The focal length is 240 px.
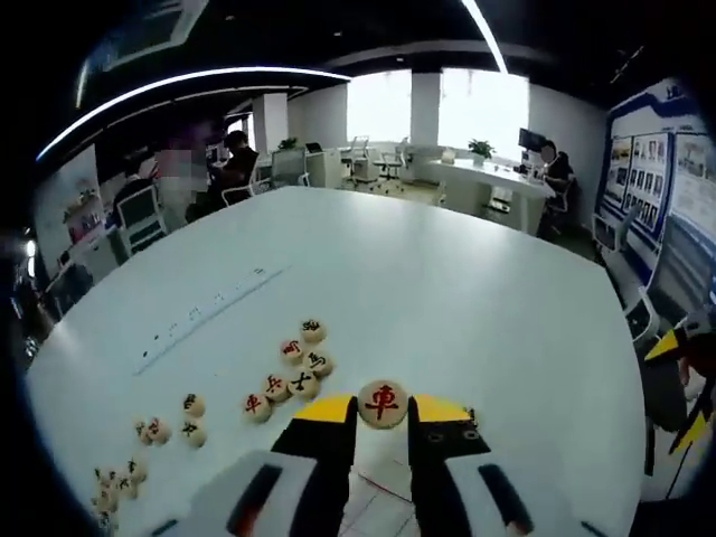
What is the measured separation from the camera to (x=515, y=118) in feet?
8.545

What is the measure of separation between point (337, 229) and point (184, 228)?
0.579 metres

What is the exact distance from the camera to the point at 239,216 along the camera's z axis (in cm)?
60.1

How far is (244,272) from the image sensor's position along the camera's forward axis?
35.0 cm

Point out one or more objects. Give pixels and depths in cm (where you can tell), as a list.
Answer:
- red character (383, 403): 10.5 cm
- big white table (448, 291): 30.8 cm
- poster wall (655, 168)

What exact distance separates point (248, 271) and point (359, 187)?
398.1 centimetres

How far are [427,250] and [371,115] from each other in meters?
4.996

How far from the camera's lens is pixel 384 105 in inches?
144.57

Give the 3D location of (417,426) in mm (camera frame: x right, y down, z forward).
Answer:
(17, 53, 80)

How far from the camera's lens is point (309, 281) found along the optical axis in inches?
12.90

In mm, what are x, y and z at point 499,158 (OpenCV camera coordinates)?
(2123, -2259, 3161)

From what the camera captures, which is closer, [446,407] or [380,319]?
[446,407]

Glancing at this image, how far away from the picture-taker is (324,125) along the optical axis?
14.674 feet

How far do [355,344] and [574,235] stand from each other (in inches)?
141.74

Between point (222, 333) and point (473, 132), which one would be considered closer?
point (222, 333)

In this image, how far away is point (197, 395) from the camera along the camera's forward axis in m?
0.169

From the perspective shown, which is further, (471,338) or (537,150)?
(537,150)

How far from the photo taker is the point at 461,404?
0.180 meters
